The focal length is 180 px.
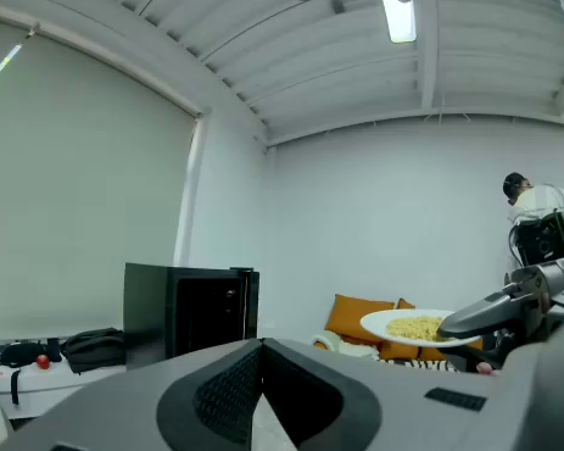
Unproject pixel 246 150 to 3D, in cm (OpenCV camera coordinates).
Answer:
(-40.3, -89.7, 212.2)

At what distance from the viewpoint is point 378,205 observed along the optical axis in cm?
179.2

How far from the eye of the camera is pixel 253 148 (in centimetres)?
226.7

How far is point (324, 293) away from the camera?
1.791 metres

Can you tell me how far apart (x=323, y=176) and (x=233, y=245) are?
1284 mm

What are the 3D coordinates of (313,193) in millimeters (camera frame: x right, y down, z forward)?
(364, -374, 2132)

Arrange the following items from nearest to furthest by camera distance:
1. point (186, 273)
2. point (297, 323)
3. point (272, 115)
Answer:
point (186, 273), point (297, 323), point (272, 115)

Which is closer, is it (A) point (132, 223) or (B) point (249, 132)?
(A) point (132, 223)

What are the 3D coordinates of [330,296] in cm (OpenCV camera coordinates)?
(50.4, 70.9, 175.7)

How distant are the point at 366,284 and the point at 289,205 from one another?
121.8cm

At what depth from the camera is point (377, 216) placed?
177.4cm

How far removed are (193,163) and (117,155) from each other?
25.70 inches

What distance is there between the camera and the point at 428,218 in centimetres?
155.3

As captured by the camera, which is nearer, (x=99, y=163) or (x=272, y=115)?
(x=99, y=163)

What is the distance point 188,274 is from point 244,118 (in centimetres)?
209.2

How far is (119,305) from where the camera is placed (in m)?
0.927

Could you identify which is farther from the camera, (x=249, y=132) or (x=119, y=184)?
(x=249, y=132)

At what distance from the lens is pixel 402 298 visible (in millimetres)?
1469

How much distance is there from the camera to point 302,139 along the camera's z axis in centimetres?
238.7

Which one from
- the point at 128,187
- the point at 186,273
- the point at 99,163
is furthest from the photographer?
the point at 128,187

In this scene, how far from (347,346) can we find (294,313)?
753 millimetres

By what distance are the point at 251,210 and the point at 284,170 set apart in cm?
71.7

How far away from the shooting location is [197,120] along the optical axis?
170.7 centimetres
